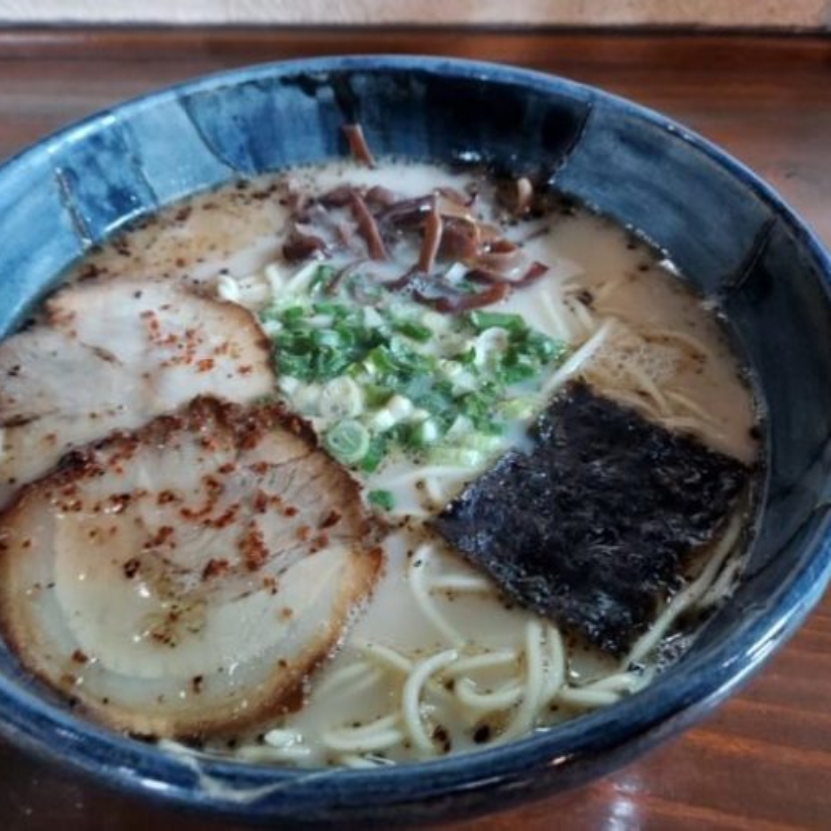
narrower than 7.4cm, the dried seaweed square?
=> Yes.
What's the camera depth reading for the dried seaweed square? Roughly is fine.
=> Roughly 32cm.
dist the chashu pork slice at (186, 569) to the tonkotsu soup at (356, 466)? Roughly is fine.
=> Roughly 5cm.
